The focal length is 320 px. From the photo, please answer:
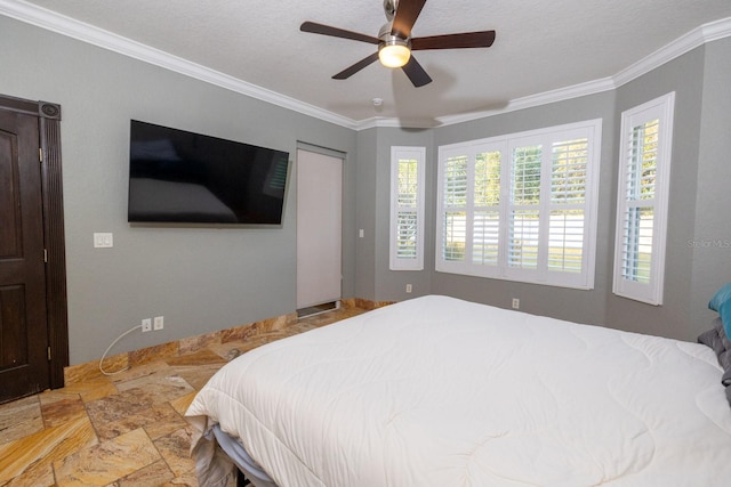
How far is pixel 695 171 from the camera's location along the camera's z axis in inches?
93.9

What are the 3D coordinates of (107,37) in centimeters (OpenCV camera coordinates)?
(-194, -156, 244)

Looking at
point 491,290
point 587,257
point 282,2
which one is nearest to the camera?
point 282,2

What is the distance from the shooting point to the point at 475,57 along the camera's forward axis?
2713 millimetres

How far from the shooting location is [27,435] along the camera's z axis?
1830 millimetres

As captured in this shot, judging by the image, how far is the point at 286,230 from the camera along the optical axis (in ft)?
12.4

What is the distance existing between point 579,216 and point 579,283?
70 centimetres

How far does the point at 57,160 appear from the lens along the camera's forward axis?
2.27 meters

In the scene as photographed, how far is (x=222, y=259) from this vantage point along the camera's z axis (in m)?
3.23

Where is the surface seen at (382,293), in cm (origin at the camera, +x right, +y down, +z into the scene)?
(23, 70, 448)

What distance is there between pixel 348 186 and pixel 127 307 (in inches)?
113

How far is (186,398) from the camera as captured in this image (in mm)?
2238

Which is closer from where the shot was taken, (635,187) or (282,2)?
(282,2)

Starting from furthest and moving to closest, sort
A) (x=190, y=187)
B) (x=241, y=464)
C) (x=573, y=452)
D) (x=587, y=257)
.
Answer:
1. (x=587, y=257)
2. (x=190, y=187)
3. (x=241, y=464)
4. (x=573, y=452)

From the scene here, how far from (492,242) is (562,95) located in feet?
5.63

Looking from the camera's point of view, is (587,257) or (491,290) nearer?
(587,257)

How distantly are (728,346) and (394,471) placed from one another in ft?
4.68

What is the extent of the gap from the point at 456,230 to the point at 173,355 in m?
3.42

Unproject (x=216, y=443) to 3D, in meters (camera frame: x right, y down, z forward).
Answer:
(-0.65, 0.87, 1.41)

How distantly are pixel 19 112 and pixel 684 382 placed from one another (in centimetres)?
375

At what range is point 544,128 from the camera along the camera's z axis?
3539 millimetres

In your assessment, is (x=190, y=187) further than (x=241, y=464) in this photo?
Yes

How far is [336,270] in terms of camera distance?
4.54m
